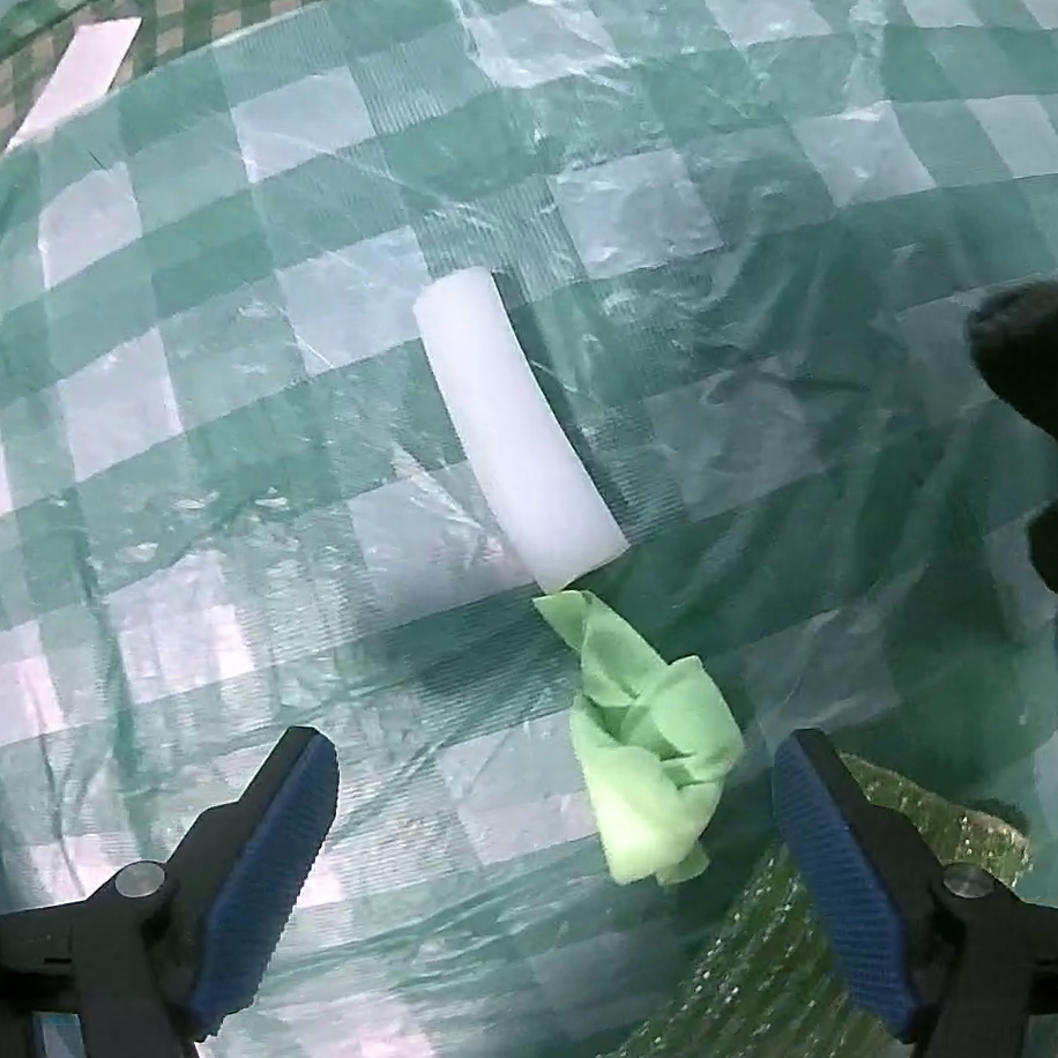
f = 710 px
To bring the green cloth at [655, 730] to the white paper slip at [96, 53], should the robot move it toward the left or the right side of the image?
Answer: Left.
is the white paper slip left or right of the white roll in this picture?
Answer: Left.
Against the white paper slip as a reference, what is the depth of the white roll relative to the camera? Answer farther or closer.
Answer: Closer.
In terms of distance from the camera, is the green cloth at [655, 730] closer or farther than the white paper slip?
Answer: Closer.
Is the white roll wider than 30 mm across? (Y/N)
Answer: N.
